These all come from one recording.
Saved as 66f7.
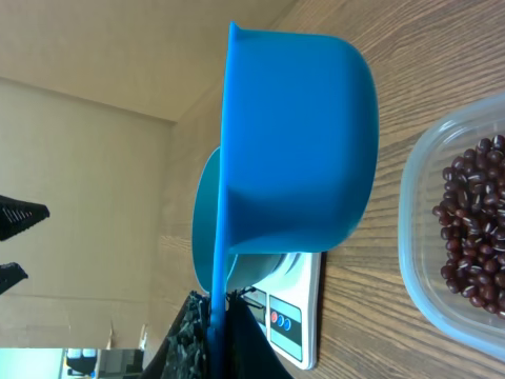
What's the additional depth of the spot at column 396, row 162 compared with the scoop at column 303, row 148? approx. 21 cm
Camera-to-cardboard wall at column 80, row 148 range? approx. 91 cm
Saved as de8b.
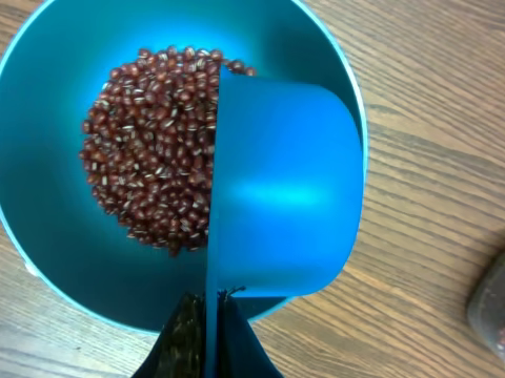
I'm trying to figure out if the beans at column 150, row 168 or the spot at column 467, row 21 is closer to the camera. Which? the beans at column 150, row 168
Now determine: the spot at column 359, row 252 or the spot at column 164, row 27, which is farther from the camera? the spot at column 359, row 252
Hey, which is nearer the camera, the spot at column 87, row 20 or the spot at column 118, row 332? the spot at column 87, row 20
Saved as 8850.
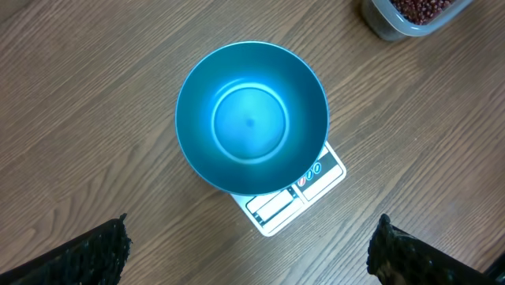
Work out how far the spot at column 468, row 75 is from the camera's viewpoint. approx. 40 cm
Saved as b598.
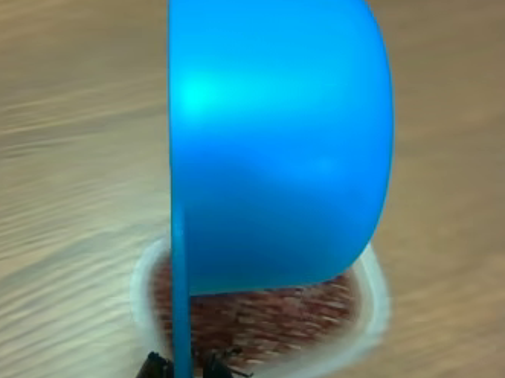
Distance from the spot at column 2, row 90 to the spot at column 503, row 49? approx. 45 cm
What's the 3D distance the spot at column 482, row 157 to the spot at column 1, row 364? approx. 43 cm
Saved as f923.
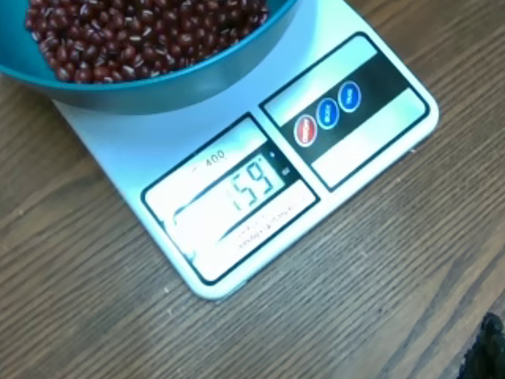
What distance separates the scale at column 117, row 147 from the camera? approx. 25 cm
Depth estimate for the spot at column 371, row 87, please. approx. 26 cm
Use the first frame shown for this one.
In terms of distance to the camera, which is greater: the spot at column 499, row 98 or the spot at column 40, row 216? the spot at column 40, row 216
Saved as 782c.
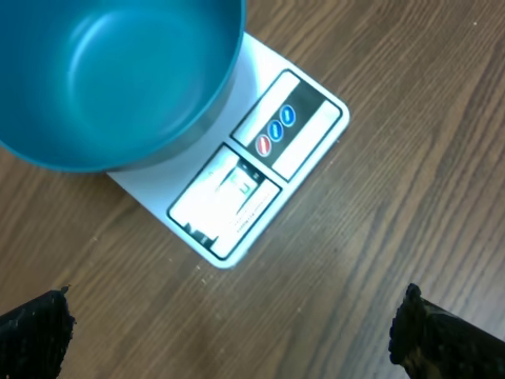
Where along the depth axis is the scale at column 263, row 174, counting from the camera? approx. 25 cm
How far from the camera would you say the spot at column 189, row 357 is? approx. 25 cm
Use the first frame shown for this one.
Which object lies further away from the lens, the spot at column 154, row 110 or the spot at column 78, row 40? the spot at column 154, row 110
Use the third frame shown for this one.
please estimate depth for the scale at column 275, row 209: approx. 36 cm
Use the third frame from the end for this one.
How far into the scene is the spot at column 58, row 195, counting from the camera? approx. 38 cm
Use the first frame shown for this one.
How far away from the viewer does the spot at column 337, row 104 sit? approx. 9 cm
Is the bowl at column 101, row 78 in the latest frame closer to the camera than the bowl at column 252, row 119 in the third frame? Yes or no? yes
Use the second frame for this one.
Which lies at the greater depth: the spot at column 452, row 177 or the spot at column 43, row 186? the spot at column 452, row 177
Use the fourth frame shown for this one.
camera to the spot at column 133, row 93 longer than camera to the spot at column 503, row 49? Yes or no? no
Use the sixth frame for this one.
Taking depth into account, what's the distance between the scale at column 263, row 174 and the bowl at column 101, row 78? approx. 14 cm
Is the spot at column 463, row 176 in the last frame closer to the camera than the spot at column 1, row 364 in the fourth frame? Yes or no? yes
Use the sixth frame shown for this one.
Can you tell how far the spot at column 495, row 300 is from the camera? approx. 24 cm
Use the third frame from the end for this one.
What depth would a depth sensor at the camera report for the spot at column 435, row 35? approx. 48 cm
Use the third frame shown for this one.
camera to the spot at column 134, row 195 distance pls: approx. 37 cm
